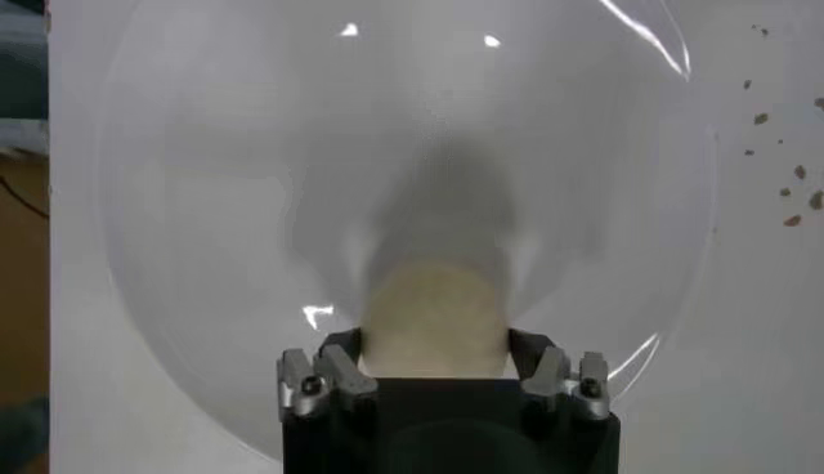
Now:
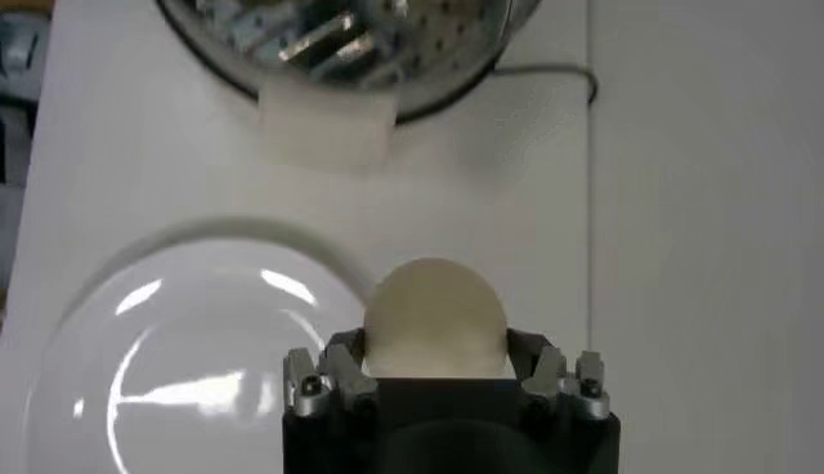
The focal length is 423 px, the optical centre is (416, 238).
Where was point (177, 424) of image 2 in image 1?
[328, 225]
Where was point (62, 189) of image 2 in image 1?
out of view
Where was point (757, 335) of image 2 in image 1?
out of view
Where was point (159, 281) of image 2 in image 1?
out of view
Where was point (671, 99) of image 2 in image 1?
out of view
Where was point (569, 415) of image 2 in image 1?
on the gripper
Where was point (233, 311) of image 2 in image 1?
[411, 27]
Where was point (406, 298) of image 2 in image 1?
moved
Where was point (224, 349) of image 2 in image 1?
[398, 99]
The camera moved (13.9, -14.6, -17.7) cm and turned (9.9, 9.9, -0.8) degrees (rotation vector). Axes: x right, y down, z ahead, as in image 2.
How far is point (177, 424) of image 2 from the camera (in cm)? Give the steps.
Match in image 1: (328, 225)
Lens distortion: small
Corrected for the turn = (328, 225) rotated by (-9.9, -9.9, 0.8) degrees = (246, 298)
Disparity in y = 298 - 424 = -126 px
Pixels from centre = 298 - 238 = 60 px
Depth = (focal length * move down - pixels from centre * move ahead) / disparity = (423 * (-14.6) - 60 * (-17.7)) / (-126) = (-6175.8 - (-1062)) / (-126) = -5113.8 / (-126) = 40.6 cm
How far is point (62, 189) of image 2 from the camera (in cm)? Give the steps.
Match in image 1: out of view, so can't triangulate
Depth by eye: about 40.2 cm
